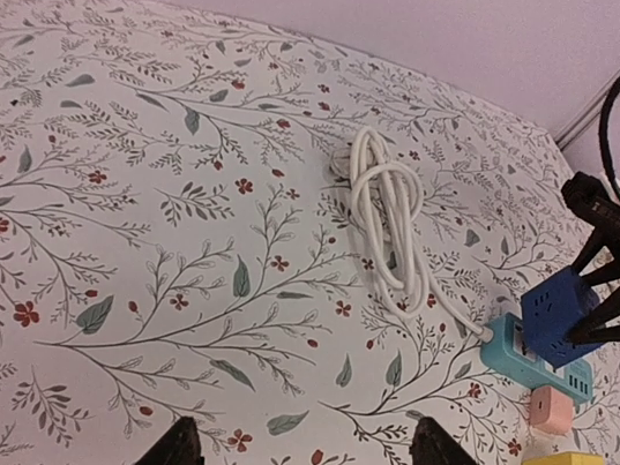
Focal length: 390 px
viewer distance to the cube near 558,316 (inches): 10.9
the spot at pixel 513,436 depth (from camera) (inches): 11.9
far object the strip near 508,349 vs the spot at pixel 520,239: spot at pixel 520,239
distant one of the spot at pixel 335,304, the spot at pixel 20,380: spot at pixel 335,304
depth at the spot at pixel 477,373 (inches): 12.9
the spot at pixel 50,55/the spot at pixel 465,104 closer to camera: spot at pixel 50,55
